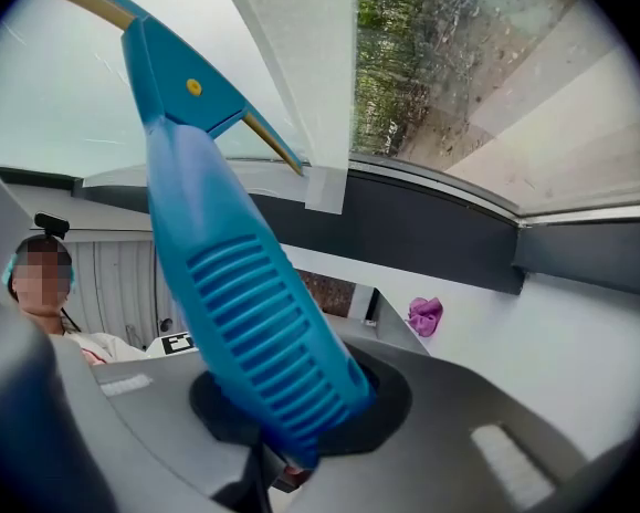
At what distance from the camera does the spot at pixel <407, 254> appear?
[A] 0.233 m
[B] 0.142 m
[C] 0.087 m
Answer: A
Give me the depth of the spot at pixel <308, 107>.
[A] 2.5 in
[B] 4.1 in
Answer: B
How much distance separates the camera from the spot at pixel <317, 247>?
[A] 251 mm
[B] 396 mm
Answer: A
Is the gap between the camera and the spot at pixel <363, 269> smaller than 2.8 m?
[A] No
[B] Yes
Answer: B
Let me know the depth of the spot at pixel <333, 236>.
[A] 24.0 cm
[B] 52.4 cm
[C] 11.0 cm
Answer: A
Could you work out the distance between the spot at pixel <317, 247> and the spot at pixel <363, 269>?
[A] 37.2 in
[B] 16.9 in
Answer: A
